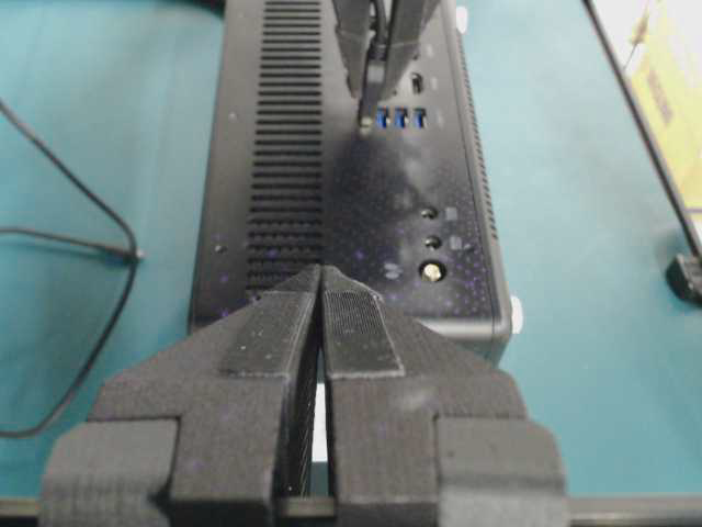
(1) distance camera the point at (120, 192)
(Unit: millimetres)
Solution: 549
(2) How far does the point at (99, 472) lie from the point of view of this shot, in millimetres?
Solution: 77
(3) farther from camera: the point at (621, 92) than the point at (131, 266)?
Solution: Yes.
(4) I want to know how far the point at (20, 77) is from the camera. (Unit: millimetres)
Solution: 628
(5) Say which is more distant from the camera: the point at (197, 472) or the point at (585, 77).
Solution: point at (585, 77)
